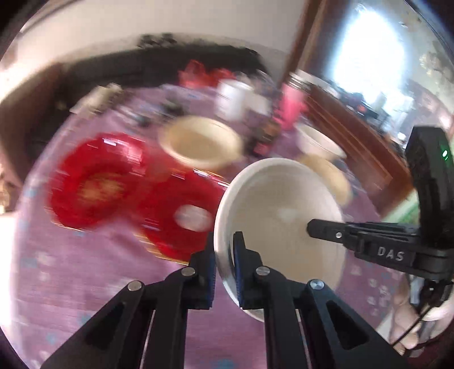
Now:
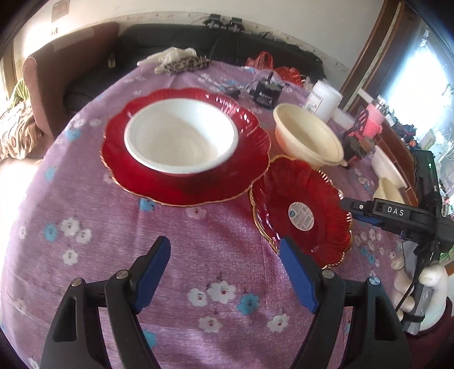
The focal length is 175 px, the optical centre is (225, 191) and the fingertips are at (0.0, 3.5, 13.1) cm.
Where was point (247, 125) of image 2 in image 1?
[136, 156]
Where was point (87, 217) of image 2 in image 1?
[50, 249]
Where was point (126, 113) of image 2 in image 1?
[57, 170]
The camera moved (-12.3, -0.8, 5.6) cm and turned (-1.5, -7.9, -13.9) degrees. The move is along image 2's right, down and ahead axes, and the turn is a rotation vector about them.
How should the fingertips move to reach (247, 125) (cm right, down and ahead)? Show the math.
Same point in image 1: (136, 156)
Lens distortion: too large to triangulate
Depth by eye ~ 23.0 cm
Right of the camera ~ 3.1 cm
Down from the camera ~ -9.2 cm
From the fingertips = (right, down, depth) - fingertips = (3.1, -9.2, 23.0) - (0.0, 3.5, 13.1) = (3.1, -12.7, 9.9) cm
Is that point where the fingertips would close? no
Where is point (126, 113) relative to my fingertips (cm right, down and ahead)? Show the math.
Same point in image 1: (57, 170)
Lens distortion: too large to triangulate
Depth by eye ~ 18.7 cm
Right of the camera ~ -13.1 cm
Down from the camera ~ -10.4 cm
From the fingertips = (right, down, depth) - fingertips = (-13.1, -10.4, 18.7) - (0.0, 3.5, 13.1) = (-13.1, -13.9, 5.6) cm
Is that point where the fingertips would close? no
